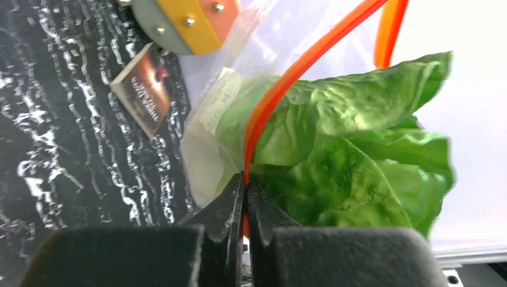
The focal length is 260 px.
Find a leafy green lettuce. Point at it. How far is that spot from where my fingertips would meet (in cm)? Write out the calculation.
Where the fingertips would meet: pixel (245, 178), depth ~ 14.9 cm
Leafy green lettuce: pixel (353, 170), depth ~ 11.0 cm
Forward = object depth - fingertip depth = 11.0 - 14.9 = -3.9 cm
Right of the fingertips ~ 4.6 cm
Down from the fingertips ~ -0.8 cm
Straight-line distance = sqrt(forward**2 + right**2 + down**2) = sqrt((-3.9)**2 + 4.6**2 + (-0.8)**2) = 6.1 cm
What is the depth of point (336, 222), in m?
0.109
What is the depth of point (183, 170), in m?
0.684
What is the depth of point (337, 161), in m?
0.112
